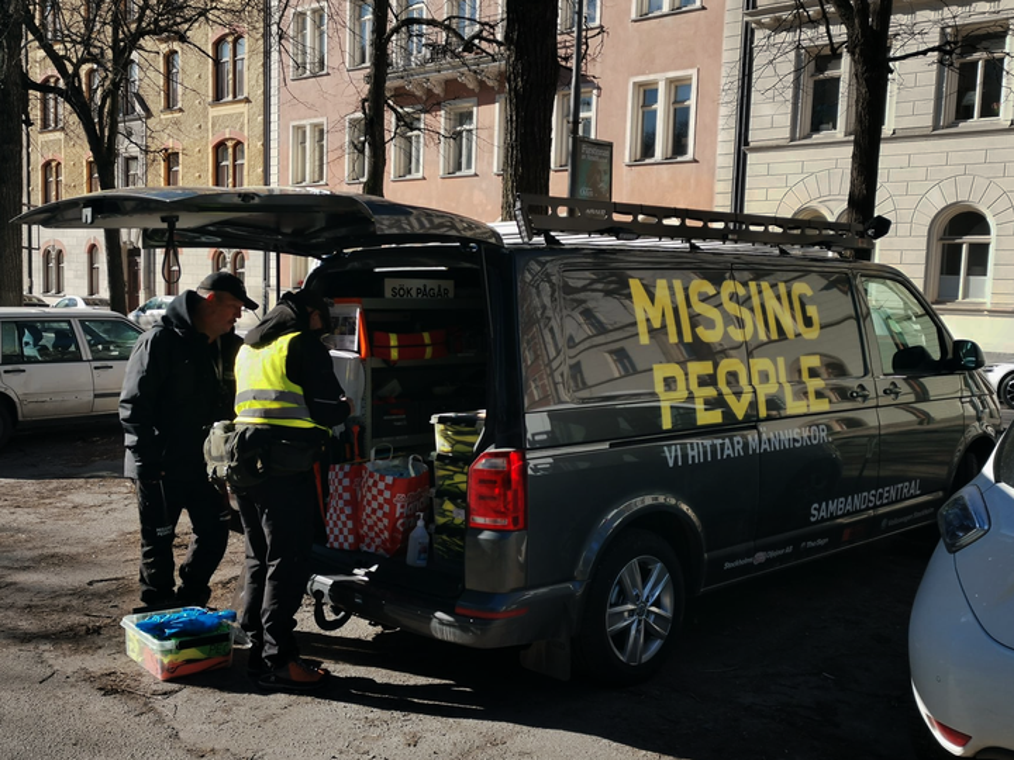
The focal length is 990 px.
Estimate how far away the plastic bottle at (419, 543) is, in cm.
462.9
